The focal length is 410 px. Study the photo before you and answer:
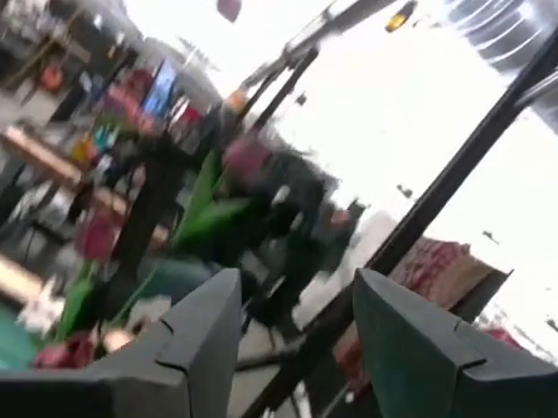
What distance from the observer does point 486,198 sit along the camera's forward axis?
3.67 metres

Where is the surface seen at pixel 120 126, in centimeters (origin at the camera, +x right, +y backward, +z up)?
(-86.0, -218.3, 44.6)

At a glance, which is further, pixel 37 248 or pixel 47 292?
pixel 37 248

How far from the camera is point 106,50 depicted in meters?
4.93

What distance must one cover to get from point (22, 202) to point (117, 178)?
83.8cm

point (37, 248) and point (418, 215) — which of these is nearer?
point (418, 215)

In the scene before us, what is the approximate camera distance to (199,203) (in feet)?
1.56

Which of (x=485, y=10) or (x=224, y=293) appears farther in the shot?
(x=485, y=10)

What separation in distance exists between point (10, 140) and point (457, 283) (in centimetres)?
278.7

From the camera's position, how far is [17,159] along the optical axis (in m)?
1.58

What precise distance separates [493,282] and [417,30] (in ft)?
6.97

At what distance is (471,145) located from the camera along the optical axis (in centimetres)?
75.1

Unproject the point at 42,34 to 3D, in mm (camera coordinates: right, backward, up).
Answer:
(-2855, -4817, 2102)

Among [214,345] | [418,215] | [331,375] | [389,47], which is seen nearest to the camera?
[214,345]

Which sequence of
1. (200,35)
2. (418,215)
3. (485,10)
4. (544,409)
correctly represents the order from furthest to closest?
(200,35) → (485,10) → (418,215) → (544,409)

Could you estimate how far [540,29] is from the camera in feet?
7.53

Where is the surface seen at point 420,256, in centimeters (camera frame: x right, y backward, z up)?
(121.6, -355.7, -41.0)

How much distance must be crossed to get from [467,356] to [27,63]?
599.2cm

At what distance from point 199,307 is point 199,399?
21 millimetres

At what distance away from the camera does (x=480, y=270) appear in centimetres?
280.3

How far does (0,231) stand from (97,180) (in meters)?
0.77

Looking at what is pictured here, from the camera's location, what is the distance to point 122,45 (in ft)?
16.21

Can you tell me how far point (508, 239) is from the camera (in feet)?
12.13
